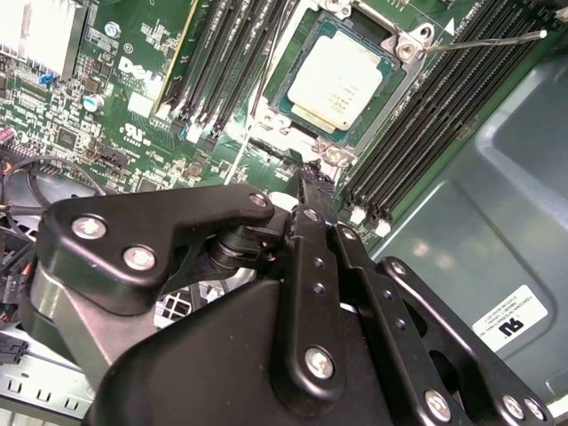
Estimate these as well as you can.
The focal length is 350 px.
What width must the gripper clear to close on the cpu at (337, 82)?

4.2 centimeters

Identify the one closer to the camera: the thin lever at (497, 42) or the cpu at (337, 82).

the thin lever

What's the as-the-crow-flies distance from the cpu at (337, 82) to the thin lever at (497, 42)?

7.8 centimeters

